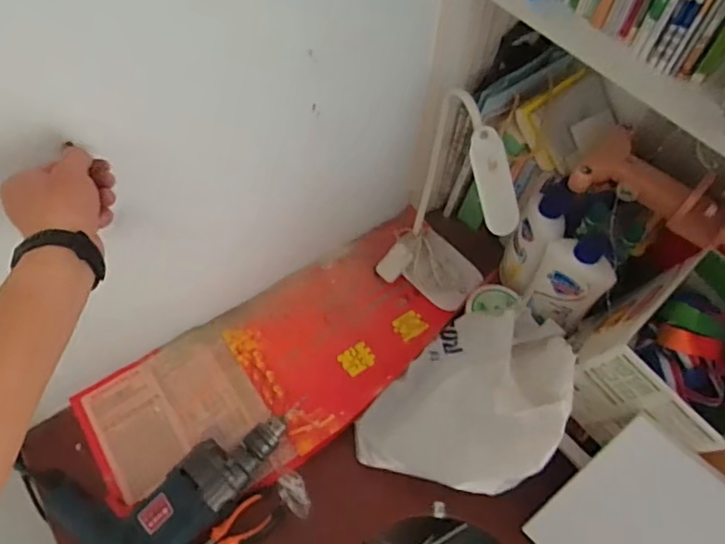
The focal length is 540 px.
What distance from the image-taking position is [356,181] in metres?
0.877

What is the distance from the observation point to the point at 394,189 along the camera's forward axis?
3.175ft

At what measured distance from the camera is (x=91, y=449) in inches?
30.30

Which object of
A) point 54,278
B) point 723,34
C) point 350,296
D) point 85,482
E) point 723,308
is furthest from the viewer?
point 350,296

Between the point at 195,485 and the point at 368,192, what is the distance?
1.705ft

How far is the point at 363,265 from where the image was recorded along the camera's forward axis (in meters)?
0.959

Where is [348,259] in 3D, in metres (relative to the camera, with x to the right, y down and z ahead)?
(-0.026, -0.023, 0.974)

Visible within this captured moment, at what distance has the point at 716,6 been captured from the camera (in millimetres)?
473

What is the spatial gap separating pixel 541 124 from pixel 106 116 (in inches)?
23.27

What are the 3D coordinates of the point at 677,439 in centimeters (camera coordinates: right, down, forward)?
(35.4, 18.8, 62.0)

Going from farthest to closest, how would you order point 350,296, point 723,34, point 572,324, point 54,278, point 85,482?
point 350,296 > point 572,324 > point 85,482 > point 723,34 > point 54,278

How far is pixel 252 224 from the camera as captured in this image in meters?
0.823

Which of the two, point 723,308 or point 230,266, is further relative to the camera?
point 230,266

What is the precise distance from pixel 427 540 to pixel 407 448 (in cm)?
56.9

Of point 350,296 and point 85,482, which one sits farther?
point 350,296

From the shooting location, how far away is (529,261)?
0.844 metres

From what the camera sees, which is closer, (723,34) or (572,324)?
(723,34)

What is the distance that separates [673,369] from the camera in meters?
0.637

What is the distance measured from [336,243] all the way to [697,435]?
604mm

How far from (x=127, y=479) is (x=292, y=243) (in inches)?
16.61

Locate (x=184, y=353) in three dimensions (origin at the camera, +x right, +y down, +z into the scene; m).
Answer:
(-0.280, 0.127, 0.851)

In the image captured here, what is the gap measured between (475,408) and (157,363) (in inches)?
19.33

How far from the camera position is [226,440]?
0.786 metres
